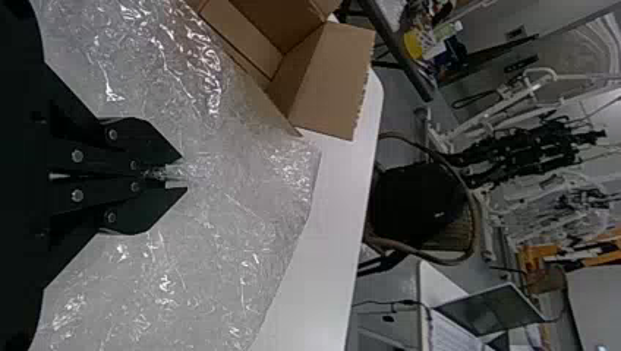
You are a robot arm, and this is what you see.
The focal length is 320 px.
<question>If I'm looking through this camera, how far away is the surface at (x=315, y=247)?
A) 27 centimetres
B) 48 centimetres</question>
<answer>B</answer>
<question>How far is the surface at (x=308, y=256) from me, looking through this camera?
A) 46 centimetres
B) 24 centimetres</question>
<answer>A</answer>
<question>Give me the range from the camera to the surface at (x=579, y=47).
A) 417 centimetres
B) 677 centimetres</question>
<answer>A</answer>
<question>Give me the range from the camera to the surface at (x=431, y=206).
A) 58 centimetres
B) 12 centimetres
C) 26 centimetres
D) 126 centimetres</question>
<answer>D</answer>
